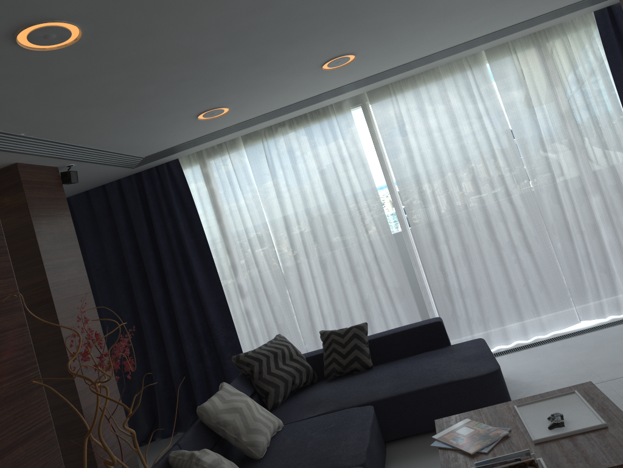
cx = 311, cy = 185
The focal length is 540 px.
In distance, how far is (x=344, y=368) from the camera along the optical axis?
164 inches

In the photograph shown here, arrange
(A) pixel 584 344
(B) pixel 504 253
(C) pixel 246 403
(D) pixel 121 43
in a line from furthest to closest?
(B) pixel 504 253
(A) pixel 584 344
(C) pixel 246 403
(D) pixel 121 43

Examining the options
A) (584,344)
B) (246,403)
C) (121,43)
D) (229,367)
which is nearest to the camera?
(121,43)

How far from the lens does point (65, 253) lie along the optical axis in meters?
3.98

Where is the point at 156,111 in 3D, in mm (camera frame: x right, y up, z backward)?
(-1050, 500, -3630)

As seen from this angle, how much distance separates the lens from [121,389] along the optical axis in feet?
17.4

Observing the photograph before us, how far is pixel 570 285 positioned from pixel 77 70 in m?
4.20

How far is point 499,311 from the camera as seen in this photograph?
4.73m

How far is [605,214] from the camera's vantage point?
4633mm

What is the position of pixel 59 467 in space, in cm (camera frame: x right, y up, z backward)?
(-42, -47, -90)

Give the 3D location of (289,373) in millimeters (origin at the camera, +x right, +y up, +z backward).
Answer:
(-165, -1434, -4109)

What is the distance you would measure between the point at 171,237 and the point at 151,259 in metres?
0.30

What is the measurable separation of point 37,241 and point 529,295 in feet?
13.0

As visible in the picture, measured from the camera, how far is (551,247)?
470 centimetres

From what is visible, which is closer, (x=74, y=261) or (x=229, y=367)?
(x=74, y=261)

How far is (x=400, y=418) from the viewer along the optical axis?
3.47 meters

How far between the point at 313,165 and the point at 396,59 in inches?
55.8

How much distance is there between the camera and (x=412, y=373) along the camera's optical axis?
3.73 meters

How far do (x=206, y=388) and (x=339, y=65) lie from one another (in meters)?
3.35

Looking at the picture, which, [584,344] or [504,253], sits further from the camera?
[504,253]

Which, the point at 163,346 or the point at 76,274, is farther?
the point at 163,346

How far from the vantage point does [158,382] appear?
521 centimetres

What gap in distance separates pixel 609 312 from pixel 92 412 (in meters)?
4.21
